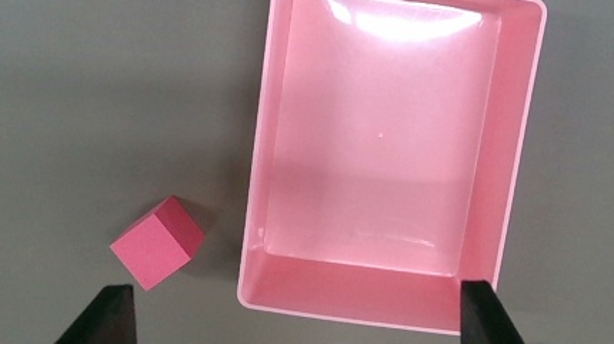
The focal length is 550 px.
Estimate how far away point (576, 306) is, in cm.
61.9
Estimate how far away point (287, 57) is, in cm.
58.5
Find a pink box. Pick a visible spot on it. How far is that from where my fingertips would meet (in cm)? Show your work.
Where the fingertips would meet: at (298, 291), depth: about 16.4 cm
Pink box: at (162, 241), depth: about 55.3 cm
Ahead = object depth - fingertip depth = 55.3 - 16.4 = 38.9 cm
Right of the fingertips: about -16.2 cm
Down from the fingertips: about 9.2 cm
Distance = sqrt(ahead^2 + right^2 + down^2) = sqrt(38.9^2 + (-16.2)^2 + 9.2^2) = 43.1 cm
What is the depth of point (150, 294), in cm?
62.7
